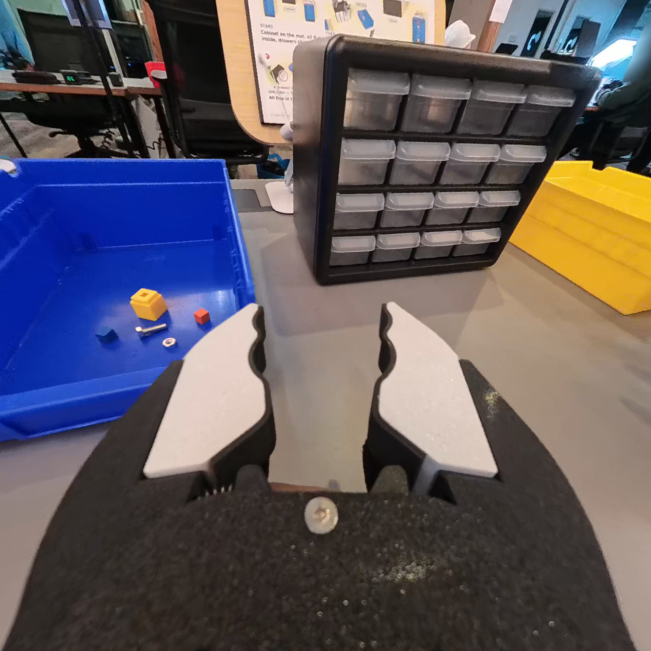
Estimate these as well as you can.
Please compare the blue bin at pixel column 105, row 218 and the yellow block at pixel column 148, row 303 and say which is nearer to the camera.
yellow block

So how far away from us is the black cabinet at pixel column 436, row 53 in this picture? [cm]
21.1

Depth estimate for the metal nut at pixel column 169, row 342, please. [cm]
25.1

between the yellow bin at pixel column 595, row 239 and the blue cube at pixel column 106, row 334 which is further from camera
yellow bin

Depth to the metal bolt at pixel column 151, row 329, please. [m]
0.255

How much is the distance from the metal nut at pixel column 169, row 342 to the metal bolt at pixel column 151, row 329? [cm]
2.3

